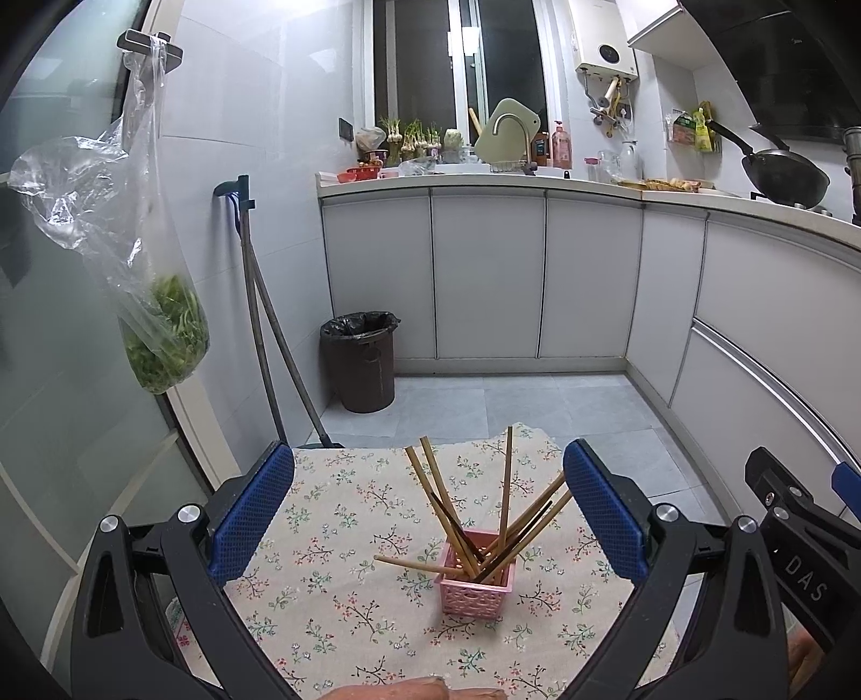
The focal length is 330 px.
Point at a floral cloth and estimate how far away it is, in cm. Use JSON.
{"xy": [333, 616], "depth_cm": 29.7}
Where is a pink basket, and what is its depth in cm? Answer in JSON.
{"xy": [464, 599], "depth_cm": 28.4}
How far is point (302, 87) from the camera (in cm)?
79.9
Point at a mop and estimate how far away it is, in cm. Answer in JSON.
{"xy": [234, 190], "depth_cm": 50.0}
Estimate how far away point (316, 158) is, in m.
1.002
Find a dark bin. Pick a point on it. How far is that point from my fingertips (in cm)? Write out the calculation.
Where the fingertips would meet: pixel (430, 438), depth ≈ 13.1 cm
Dark bin: pixel (357, 341), depth ≈ 100.9 cm
Ahead = object depth - fingertip depth = 100.9 - 13.1 = 87.8 cm
Right of the fingertips ≈ -22.9 cm
Down from the fingertips ≈ -6.7 cm
Total distance = √(ahead² + right² + down²) = √(87.8² + (-22.9)² + (-6.7)²) = 91.0 cm
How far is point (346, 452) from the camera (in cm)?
58.4
